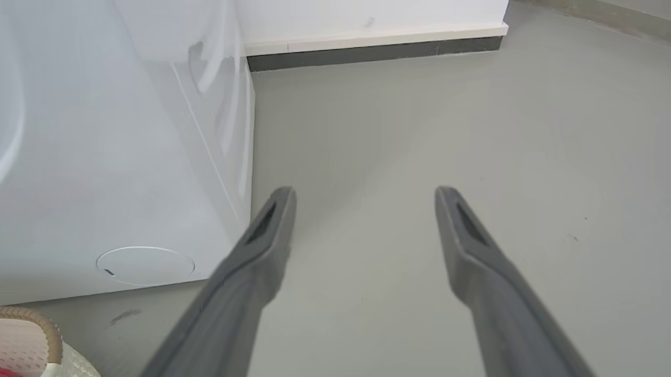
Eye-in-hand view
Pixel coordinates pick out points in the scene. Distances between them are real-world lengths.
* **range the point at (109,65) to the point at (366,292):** 16.7 inches
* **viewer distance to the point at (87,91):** 10.9 inches
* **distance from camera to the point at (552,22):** 41.1 inches
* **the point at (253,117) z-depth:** 32.2 inches
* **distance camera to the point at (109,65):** 10.3 inches
